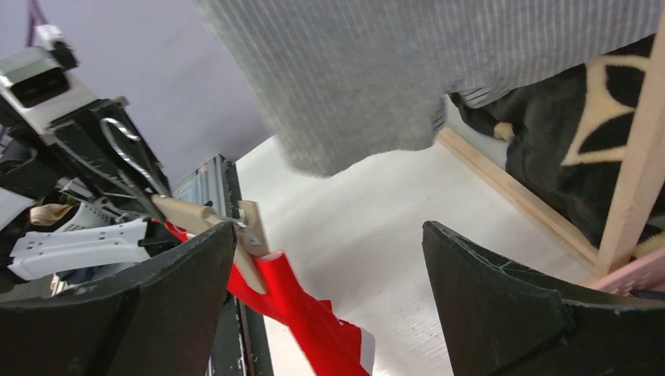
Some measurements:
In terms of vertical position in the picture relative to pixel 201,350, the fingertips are further up.
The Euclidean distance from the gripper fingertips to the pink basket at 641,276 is 31.9 cm.
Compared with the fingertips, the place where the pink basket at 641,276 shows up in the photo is lower.
